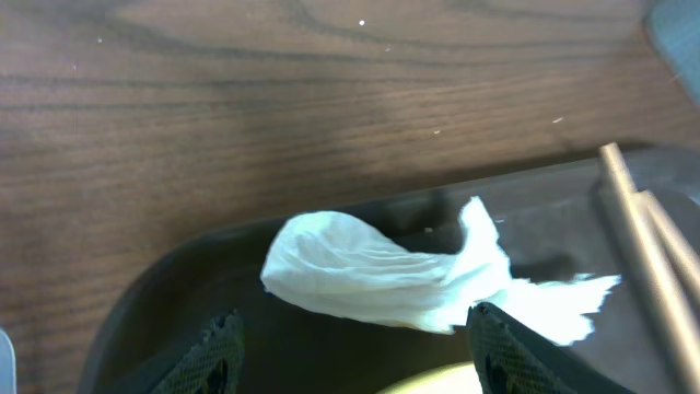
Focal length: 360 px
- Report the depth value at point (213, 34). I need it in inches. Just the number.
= 6.6
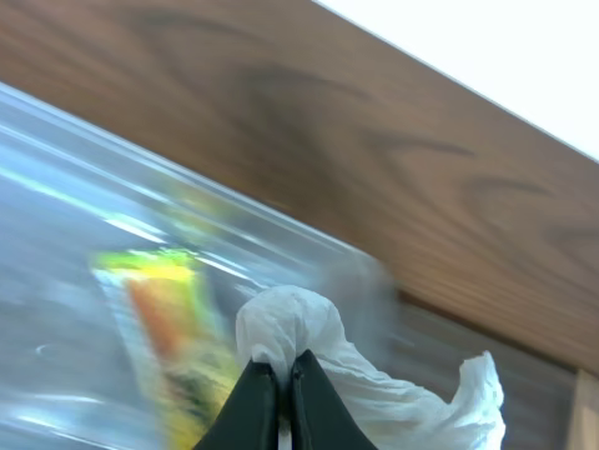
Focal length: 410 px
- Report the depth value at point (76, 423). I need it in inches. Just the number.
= 8.0
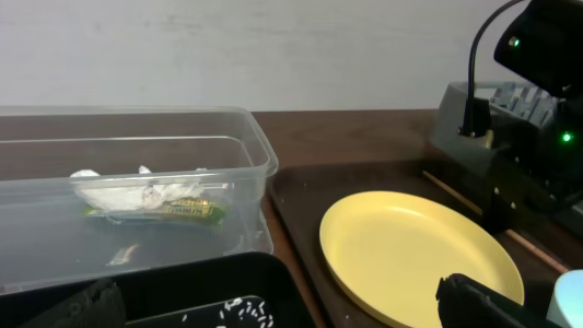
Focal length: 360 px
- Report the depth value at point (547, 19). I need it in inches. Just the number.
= 11.8
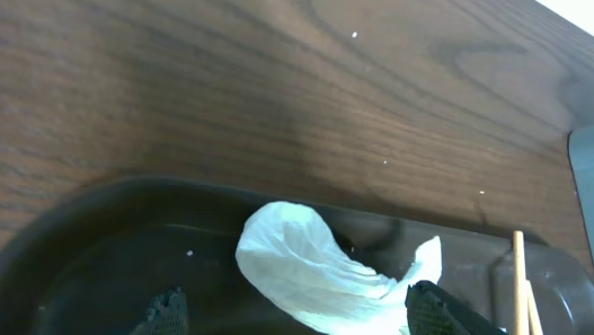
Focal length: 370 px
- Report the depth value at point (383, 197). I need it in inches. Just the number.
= 7.0
